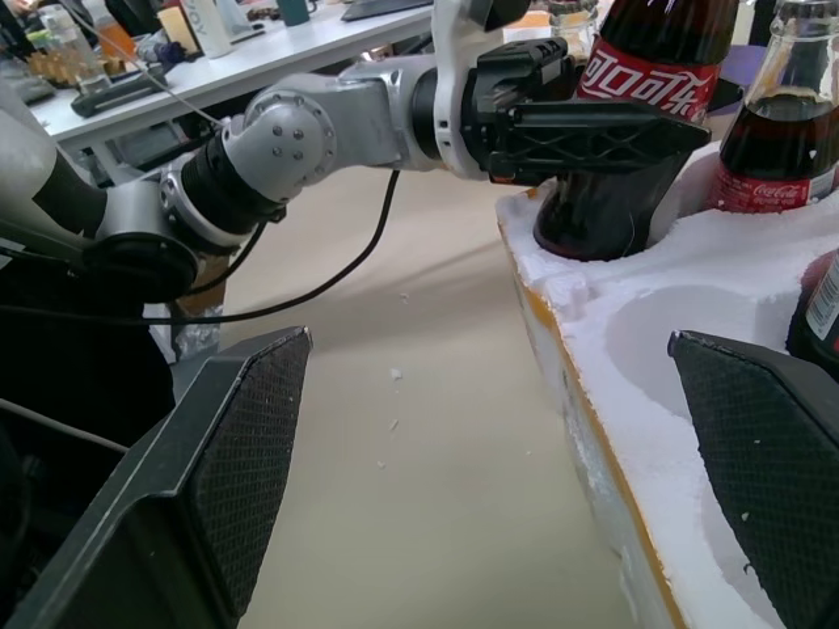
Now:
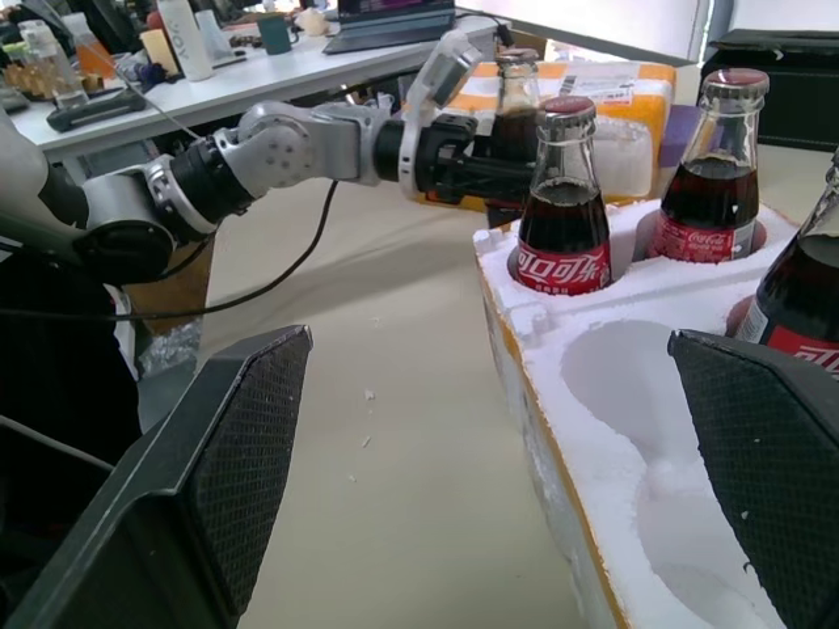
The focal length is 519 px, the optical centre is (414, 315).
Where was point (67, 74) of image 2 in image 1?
[89, 58]
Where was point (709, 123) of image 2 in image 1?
[783, 52]
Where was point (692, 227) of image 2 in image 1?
[758, 179]
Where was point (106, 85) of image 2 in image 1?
[128, 68]
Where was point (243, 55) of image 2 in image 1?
[261, 28]
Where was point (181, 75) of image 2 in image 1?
[200, 52]
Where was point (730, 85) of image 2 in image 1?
[812, 1]
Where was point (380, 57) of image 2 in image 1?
[401, 19]
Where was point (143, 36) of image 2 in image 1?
[161, 14]
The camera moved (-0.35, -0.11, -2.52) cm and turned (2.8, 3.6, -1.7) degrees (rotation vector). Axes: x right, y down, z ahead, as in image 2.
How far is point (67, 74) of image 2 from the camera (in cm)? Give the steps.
Match in image 1: (89, 58)
Lens distortion: small
Without the rotation = (89, 58) rotated by (-2.8, -3.6, 1.7) degrees = (58, 69)
Shift in x = 58 − 67 = -9 px, too small to triangulate
Depth ≈ 127.2 cm
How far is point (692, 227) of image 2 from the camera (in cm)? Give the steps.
Match in image 1: (758, 179)
Lens distortion: small
Without the rotation = (758, 179) rotated by (-2.8, -3.6, 1.7) degrees = (713, 220)
Shift in x = 713 − 692 = 21 px
Pixels from centre = 713 − 414 = 299 px
Depth = (focal length × move right − pixels from centre × move ahead) ÷ shift = (519 × (-0.35) − 299 × (-2.52)) ÷ 21 = (-181.65 − (-753.48)) ÷ 21 = 571.83 ÷ 21 = 27.2 cm
